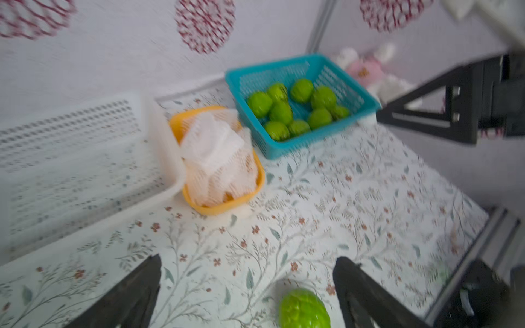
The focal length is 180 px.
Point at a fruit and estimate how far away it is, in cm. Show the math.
Location: (303, 312)
Endpoints: (279, 308), (325, 308)
Span in the image = 325 - 279 = 46 px
True span ≈ 6.9 cm
Depth = focal length × true span / span in the image = 180 × 6.9 / 46 = 27.0 cm
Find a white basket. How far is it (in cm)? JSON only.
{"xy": [90, 158], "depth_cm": 41.0}
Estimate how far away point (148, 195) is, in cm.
38.5
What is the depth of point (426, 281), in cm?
36.5
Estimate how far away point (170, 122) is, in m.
0.41
